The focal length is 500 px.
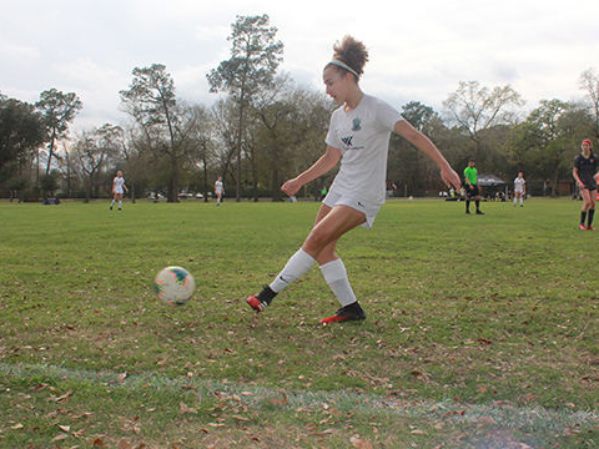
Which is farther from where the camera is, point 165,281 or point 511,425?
point 165,281

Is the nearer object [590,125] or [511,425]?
[511,425]

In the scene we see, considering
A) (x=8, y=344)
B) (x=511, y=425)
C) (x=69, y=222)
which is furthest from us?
(x=69, y=222)

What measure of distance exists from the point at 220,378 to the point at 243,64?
2162 inches

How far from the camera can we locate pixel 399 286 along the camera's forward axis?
5948mm

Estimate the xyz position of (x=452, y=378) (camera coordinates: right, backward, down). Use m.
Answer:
(0.96, -3.08, 0.97)

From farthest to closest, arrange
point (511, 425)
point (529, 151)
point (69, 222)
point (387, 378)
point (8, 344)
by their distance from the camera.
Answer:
point (529, 151) → point (69, 222) → point (8, 344) → point (387, 378) → point (511, 425)

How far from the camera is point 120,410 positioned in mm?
2716

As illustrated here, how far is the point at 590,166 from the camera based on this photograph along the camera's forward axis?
41.8ft

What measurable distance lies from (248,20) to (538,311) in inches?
2203

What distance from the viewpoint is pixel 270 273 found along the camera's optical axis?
698cm

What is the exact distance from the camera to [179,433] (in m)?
2.46

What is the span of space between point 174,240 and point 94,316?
6.67 m

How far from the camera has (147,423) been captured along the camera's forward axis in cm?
257

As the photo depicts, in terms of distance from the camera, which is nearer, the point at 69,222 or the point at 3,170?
the point at 69,222

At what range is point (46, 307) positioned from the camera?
5062 mm

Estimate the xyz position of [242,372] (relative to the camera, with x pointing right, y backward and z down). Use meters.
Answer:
(-0.36, -3.28, 0.95)

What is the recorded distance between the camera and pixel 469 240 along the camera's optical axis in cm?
1062

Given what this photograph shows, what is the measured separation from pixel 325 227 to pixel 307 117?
182 feet

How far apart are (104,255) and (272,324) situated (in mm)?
5542

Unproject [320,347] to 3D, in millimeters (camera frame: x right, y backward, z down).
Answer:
(157, -3766, 923)

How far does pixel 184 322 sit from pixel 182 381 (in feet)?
4.58

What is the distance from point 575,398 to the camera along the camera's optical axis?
8.94 feet
